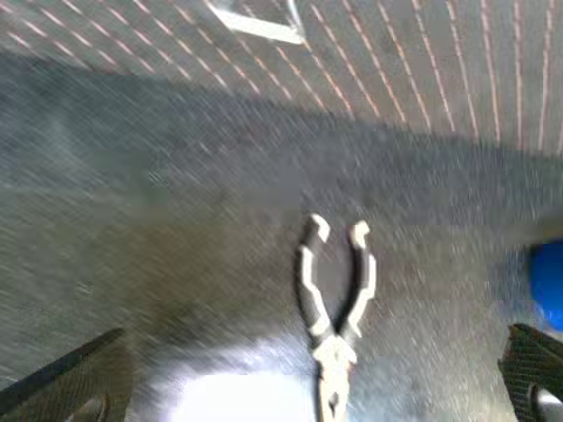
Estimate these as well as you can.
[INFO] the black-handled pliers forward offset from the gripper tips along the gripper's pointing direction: 0.119 m
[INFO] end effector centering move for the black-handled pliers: 0.009 m to the right, 0.130 m down
